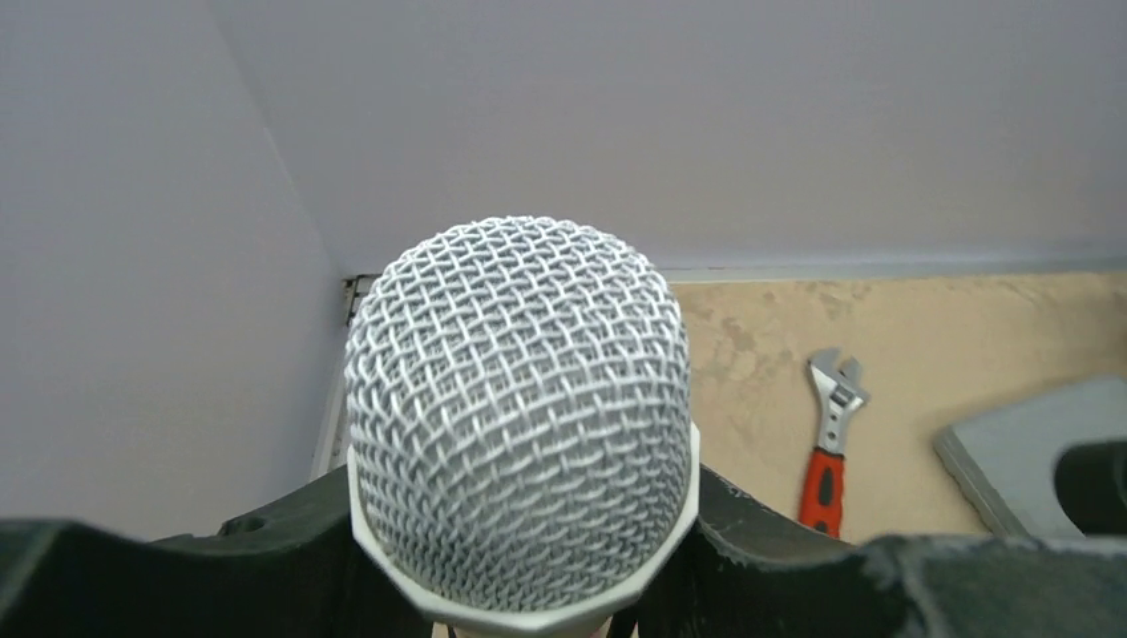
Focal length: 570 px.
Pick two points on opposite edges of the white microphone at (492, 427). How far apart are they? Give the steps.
Physical span: about 4.5 cm
Edges: (351, 427), (694, 427)
Span in pixels = 694 - 351 = 343 px
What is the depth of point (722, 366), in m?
0.62
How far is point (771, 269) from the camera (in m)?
0.70
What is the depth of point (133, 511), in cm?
35.6
